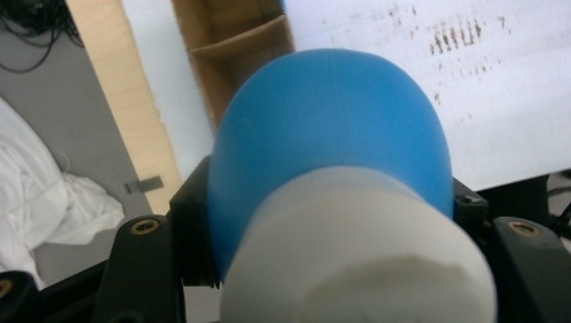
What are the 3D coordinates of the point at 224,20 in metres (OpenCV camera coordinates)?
(-0.088, -0.202, 0.417)

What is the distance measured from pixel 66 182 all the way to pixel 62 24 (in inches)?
24.33

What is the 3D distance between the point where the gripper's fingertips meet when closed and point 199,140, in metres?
0.389

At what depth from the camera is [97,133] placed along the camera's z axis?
119.0 cm

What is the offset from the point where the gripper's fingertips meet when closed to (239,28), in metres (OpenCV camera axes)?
(-0.077, -0.199, 0.305)

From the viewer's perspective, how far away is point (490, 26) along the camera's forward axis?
40.8 centimetres

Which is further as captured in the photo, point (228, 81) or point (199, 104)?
point (199, 104)

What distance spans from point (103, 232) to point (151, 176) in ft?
3.280

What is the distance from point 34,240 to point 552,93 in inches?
66.95

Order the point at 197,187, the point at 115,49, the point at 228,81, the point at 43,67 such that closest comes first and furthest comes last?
the point at 197,187, the point at 228,81, the point at 115,49, the point at 43,67

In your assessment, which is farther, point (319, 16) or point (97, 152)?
point (97, 152)

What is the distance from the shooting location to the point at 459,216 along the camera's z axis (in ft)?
0.302

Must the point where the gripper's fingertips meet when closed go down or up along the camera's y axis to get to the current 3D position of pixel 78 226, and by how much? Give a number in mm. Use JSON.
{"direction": "down", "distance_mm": 271}

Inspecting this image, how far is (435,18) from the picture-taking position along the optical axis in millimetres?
408

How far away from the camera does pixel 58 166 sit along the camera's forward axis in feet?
4.015

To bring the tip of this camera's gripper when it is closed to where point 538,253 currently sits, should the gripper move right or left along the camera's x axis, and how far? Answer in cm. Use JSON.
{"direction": "right", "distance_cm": 5.4}

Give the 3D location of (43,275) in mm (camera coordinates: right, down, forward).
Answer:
(-1115, 523, 1336)

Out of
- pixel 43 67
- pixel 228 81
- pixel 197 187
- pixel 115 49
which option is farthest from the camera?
pixel 43 67

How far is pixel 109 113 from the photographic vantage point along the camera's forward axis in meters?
1.163

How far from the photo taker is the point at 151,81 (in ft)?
1.483

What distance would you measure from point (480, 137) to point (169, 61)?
0.490m

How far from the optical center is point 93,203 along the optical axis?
1.231 meters

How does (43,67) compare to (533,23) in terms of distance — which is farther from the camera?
(43,67)

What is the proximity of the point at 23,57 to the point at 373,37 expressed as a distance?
4.546 feet

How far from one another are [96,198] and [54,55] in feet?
1.928

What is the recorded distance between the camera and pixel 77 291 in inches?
3.00

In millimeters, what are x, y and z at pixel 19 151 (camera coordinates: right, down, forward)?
(-1070, -42, 1166)
